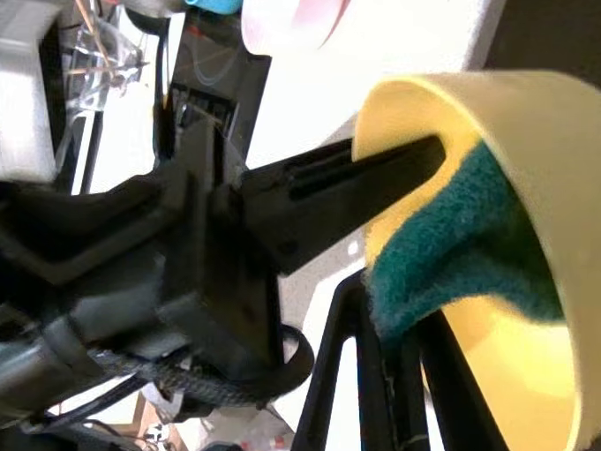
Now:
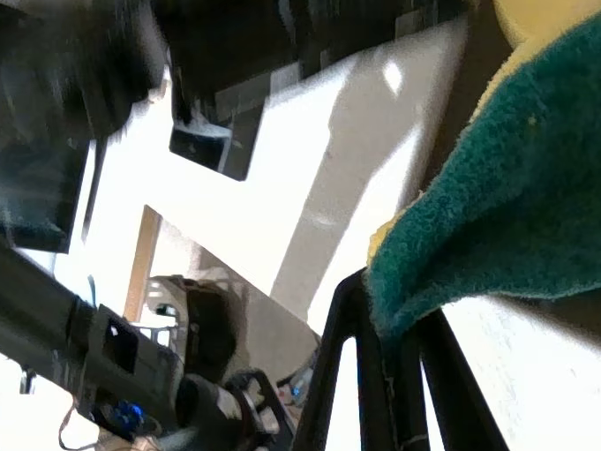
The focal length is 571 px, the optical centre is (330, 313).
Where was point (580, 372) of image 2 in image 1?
out of view
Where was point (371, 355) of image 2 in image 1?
on the gripper
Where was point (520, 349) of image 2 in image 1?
out of view
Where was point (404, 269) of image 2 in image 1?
on the gripper
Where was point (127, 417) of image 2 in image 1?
out of view
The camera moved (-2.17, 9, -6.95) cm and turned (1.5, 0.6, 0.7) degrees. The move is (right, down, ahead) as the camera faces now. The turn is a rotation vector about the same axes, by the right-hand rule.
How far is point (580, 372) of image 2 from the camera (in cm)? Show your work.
Same point in image 1: out of view, so can't triangulate
Depth ≈ 32.7 cm
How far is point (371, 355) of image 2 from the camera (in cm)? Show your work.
Same point in image 1: it moves with the camera, so can't triangulate
Depth ≈ 10.0 cm
